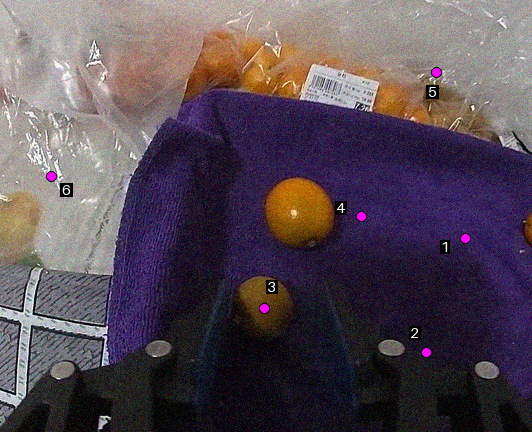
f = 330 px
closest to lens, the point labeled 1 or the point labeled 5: the point labeled 1
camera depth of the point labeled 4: 18.4 centimeters
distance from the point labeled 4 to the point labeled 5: 19.5 centimeters
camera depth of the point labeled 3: 11.9 centimeters
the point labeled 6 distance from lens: 15.9 centimeters
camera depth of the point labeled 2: 13.3 centimeters
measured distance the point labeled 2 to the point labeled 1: 8.9 centimeters
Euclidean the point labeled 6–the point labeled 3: 14.2 centimeters
